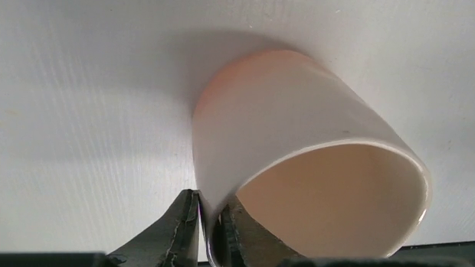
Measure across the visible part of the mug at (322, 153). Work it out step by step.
Physical size ~ 7.9 cm
Opposite edges: (195, 166), (406, 146)
Apparent size = sqrt((406 - 195)**2 + (166 - 146)**2) = 212 px
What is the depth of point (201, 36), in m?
0.163
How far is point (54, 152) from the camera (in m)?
0.193
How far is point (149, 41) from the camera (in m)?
0.161
